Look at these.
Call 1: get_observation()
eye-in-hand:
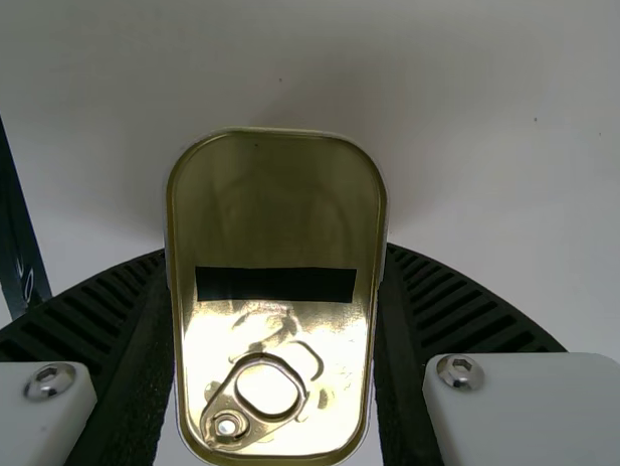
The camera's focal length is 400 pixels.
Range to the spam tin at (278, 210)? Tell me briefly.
About 9.6 cm.
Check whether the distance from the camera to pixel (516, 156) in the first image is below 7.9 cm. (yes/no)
No.
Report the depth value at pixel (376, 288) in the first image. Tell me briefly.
Roughly 10.1 cm from the viewpoint.
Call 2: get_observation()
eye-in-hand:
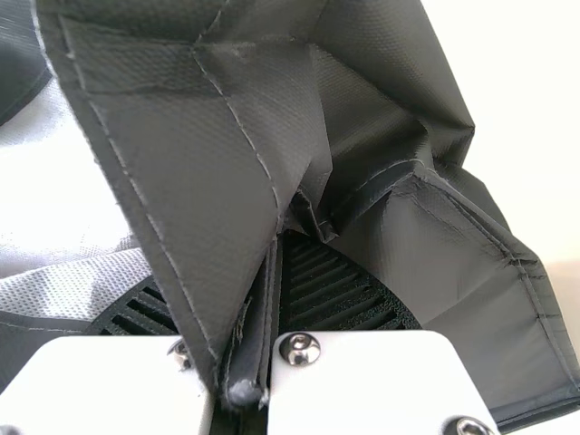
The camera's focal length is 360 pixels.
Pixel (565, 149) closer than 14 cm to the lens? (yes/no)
No.
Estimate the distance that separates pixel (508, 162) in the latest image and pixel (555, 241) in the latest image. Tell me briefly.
9.0 cm or so.
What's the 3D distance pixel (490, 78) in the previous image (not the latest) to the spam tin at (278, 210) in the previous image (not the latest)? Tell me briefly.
9.9 cm or so.
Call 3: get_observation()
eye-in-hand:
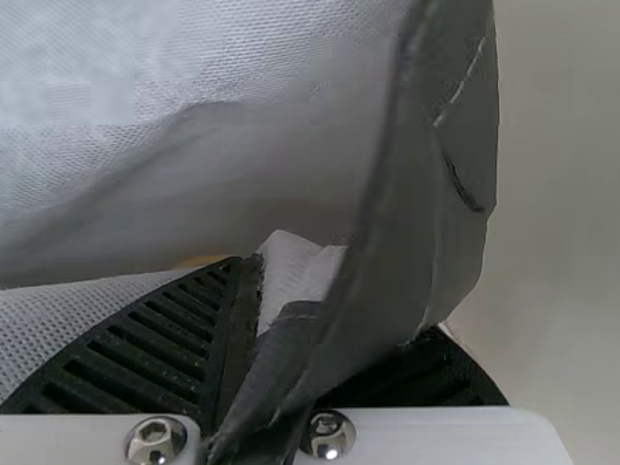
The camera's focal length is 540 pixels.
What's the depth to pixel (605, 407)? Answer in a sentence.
That's 27.7 cm.
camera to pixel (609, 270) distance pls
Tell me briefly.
Looks like 23.6 cm.
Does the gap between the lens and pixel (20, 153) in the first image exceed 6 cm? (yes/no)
Yes.
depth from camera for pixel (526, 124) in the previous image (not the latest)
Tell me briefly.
Maybe 30.5 cm.
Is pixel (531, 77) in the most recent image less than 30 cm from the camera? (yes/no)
Yes.
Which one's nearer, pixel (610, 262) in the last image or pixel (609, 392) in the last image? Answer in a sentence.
Pretty sure it's pixel (610, 262) in the last image.
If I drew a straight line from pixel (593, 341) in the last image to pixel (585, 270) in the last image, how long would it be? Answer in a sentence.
That's roughly 4.1 cm.
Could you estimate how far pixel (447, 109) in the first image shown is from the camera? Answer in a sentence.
That's 14.2 cm.
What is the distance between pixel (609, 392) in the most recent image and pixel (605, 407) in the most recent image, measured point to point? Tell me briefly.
Around 1.3 cm.
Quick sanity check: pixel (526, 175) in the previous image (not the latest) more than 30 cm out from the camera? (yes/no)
Yes.
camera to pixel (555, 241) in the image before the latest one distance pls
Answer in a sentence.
I'd estimate 31.4 cm.
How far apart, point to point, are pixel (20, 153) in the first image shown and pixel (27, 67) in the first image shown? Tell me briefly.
Straight line: 3.0 cm.
